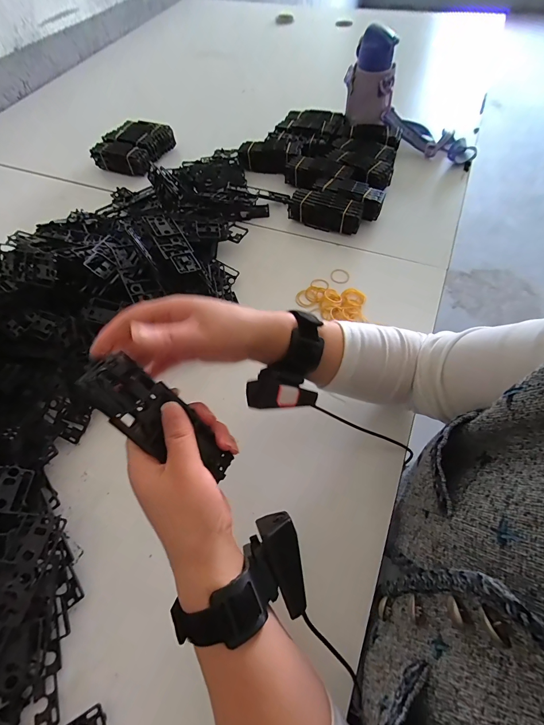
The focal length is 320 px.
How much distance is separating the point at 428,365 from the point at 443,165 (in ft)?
2.025

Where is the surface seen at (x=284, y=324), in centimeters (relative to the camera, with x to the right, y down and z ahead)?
(1.1, -3.4, 28.7)

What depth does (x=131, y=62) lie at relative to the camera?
1.222 m

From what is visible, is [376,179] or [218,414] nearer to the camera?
[218,414]

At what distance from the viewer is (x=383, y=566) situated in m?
0.335

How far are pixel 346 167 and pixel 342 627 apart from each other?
2.289 ft

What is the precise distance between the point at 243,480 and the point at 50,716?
25.4 cm

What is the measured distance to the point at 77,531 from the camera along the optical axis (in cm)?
35.7

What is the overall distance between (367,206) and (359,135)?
9.32 inches

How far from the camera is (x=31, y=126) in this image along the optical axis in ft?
4.461

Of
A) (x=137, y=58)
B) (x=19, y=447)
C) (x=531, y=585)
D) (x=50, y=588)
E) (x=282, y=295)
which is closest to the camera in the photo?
(x=531, y=585)

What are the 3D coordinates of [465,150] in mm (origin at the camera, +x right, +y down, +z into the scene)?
(411, -450, 688)

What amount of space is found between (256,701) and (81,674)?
0.664 feet

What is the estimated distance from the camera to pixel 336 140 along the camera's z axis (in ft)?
2.229

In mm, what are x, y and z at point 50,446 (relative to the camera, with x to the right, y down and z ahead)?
(-252, 95, 368)

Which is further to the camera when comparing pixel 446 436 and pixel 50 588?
pixel 50 588

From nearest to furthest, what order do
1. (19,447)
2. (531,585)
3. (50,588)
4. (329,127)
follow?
1. (531,585)
2. (50,588)
3. (19,447)
4. (329,127)

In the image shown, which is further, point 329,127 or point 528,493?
point 329,127

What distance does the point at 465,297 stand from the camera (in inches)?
57.53

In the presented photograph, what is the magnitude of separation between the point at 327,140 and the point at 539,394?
0.677m

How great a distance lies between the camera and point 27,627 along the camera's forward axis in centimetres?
28.7

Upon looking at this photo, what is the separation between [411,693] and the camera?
0.200 m

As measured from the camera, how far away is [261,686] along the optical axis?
205mm
